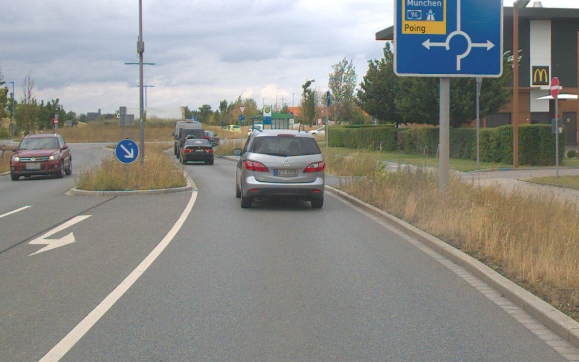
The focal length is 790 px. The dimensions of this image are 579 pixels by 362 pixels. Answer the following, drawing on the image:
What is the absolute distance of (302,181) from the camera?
15.7 m

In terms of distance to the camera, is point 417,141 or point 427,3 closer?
point 427,3

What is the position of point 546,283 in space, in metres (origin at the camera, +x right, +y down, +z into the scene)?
(2.42, 0.93, 7.36)

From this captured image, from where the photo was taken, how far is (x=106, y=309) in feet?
23.6

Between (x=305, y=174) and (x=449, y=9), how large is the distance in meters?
5.07

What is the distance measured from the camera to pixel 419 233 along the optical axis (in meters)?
11.9

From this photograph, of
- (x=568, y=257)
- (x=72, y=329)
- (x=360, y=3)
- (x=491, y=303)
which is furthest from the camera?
(x=360, y=3)

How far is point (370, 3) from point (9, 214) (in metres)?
8.70

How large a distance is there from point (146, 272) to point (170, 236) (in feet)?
10.4

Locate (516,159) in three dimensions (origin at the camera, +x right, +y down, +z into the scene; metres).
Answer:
(8.44, -0.76, 28.82)

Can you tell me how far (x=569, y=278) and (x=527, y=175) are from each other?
1952cm

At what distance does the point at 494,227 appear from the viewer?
431 inches

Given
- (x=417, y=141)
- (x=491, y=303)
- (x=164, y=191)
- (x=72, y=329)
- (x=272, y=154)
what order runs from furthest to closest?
(x=417, y=141) → (x=164, y=191) → (x=272, y=154) → (x=491, y=303) → (x=72, y=329)

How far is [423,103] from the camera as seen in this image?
3767 centimetres

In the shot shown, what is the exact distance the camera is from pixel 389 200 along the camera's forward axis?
1599 centimetres

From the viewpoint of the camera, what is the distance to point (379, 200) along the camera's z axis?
17208 mm

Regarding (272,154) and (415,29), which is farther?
(415,29)

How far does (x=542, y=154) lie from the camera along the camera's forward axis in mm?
29823

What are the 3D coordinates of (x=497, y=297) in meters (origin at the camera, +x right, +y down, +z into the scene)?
(2.00, 1.06, 7.51)

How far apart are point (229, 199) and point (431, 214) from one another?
7.13 metres

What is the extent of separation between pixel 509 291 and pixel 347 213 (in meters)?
8.42

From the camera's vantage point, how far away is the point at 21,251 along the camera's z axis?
426 inches

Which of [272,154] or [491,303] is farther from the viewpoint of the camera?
[272,154]
